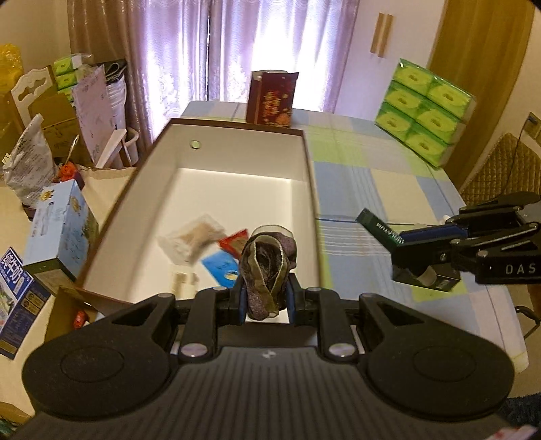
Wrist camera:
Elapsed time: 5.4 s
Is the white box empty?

No, it has items inside.

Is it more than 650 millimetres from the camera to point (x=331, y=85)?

yes

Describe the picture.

A black gripper holds a dark, twisted fabric loop over an open white box on a table, with stacked green packages and curtains behind.

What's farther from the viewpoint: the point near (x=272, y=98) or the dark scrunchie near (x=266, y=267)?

point near (x=272, y=98)

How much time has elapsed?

The elapsed time is 5.4 seconds.

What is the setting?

An indoor room with a table.

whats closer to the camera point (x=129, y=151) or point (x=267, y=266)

point (x=267, y=266)

